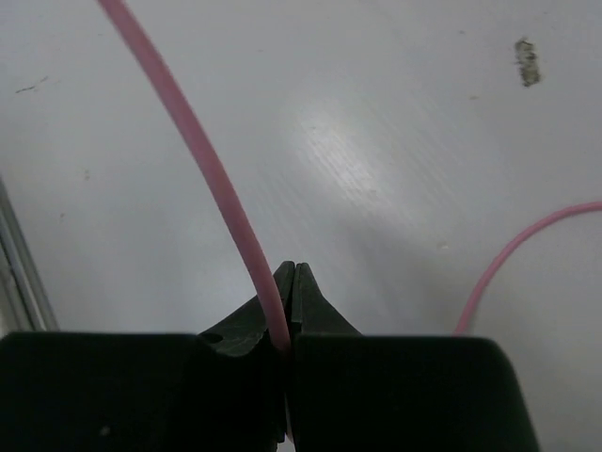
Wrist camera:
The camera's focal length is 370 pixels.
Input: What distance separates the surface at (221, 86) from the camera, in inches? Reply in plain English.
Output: Relative to the camera, the surface at (221, 86) sits at a depth of 11.2in.
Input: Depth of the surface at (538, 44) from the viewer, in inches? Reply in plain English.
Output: Along the camera's viewing axis, the surface at (538, 44) is 8.7in out.
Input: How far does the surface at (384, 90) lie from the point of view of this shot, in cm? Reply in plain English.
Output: The range from the camera to the surface at (384, 90) is 24.4cm.
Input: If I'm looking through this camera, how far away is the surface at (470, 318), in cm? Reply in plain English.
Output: Along the camera's viewing axis, the surface at (470, 318) is 20.9cm out.
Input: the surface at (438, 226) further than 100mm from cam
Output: yes
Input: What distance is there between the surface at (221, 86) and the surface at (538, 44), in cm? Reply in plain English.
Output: The distance from the surface at (221, 86) to the surface at (538, 44) is 21.5cm.
